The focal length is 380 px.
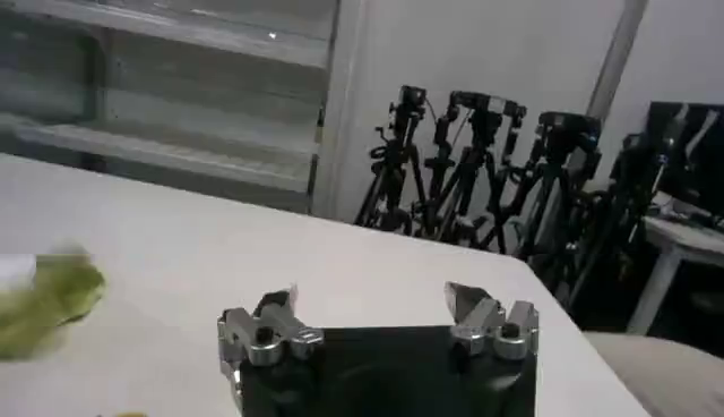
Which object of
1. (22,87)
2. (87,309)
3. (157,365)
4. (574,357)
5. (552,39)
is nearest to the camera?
(157,365)

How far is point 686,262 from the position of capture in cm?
129.9

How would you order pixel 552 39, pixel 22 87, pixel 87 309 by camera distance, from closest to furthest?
pixel 87 309
pixel 22 87
pixel 552 39

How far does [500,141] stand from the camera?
139.5 cm

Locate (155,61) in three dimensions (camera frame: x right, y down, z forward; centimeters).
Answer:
(-78.7, -57.2, 138.4)

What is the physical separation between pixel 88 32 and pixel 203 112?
45.4 cm

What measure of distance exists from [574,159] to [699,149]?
0.520 m

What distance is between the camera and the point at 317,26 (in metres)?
1.369

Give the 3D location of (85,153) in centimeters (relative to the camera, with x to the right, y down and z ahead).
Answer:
(-108.5, -23.9, 143.1)

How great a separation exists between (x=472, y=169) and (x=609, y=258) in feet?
1.723

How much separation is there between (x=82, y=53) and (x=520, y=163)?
169.7 centimetres

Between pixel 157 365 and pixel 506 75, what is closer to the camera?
pixel 157 365

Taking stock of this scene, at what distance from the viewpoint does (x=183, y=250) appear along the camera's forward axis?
0.463 metres

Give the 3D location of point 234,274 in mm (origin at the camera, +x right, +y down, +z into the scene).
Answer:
(-152, 68, 432)

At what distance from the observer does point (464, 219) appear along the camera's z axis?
1.345 metres

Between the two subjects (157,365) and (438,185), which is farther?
(438,185)

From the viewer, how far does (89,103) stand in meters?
1.388

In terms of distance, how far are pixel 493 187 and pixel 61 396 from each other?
1.274m

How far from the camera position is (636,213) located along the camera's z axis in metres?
1.157

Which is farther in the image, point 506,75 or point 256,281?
point 506,75

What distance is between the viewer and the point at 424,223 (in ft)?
4.171

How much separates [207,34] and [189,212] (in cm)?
70.1

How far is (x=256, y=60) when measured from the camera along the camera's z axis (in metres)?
1.372
